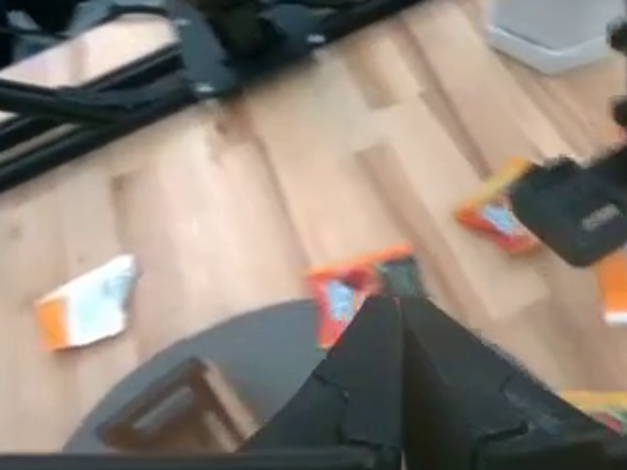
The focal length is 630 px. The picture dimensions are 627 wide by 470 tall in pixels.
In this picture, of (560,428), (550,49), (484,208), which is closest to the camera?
(560,428)

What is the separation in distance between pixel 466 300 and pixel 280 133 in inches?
8.63

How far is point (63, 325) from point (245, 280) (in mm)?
145

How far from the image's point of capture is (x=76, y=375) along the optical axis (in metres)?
0.459

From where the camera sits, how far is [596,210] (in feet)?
0.863

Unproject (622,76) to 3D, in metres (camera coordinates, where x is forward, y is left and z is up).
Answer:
(0.466, -0.236, 0.121)

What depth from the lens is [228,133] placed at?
54.7 centimetres

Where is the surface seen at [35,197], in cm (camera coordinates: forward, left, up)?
(57.1, 24.8, 3.5)

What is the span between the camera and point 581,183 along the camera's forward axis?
10.81 inches

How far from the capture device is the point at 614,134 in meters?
0.440

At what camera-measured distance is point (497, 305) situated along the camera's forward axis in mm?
399

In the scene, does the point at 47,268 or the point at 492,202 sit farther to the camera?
the point at 47,268

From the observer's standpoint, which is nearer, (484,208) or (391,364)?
(391,364)

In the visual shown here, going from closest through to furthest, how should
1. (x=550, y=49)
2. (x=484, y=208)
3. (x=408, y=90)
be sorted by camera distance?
(x=484, y=208), (x=550, y=49), (x=408, y=90)

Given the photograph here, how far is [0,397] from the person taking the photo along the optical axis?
0.468 m

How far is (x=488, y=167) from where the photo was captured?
17.92 inches

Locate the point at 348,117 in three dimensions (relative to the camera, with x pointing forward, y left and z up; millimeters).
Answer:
(520, -30, 98)

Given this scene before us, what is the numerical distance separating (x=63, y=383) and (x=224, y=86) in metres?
0.272

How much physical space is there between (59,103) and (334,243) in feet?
0.891

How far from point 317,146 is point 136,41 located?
10.47 inches

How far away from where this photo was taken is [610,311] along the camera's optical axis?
1.233 ft

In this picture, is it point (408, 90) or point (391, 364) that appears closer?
point (391, 364)

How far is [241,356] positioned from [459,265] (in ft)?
0.520
